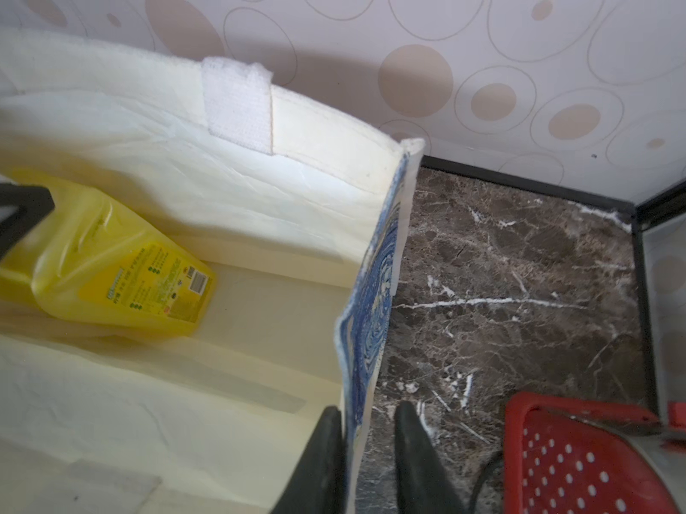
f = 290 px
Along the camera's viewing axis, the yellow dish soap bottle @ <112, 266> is 255 millimeters out.
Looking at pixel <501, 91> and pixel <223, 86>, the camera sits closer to pixel <223, 86>.
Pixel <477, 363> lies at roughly 367 millimeters from the camera.
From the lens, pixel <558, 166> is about 435 millimeters away.
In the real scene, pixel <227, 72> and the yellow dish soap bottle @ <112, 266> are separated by 201 millimeters, point to point.
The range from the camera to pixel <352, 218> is 198 millimeters.
